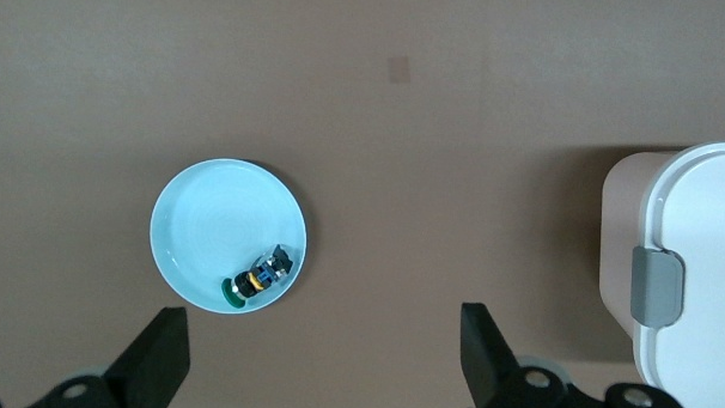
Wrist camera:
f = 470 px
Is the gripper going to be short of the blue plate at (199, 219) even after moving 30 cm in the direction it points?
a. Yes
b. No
a
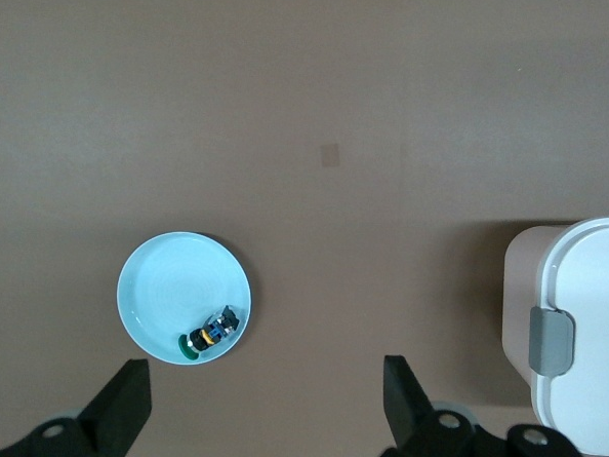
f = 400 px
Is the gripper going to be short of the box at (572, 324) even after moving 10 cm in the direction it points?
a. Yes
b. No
a
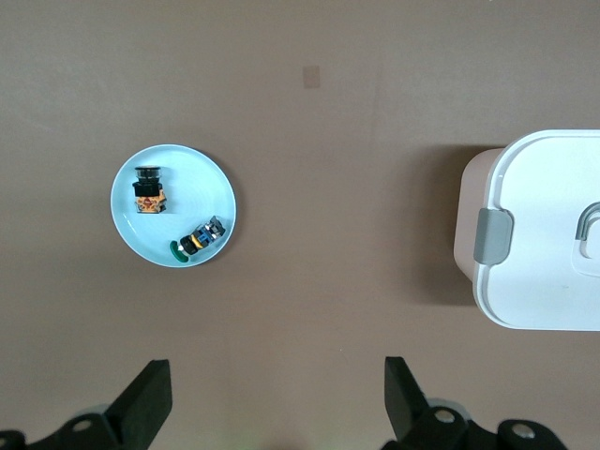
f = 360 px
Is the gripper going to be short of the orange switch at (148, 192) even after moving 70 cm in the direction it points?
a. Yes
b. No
b
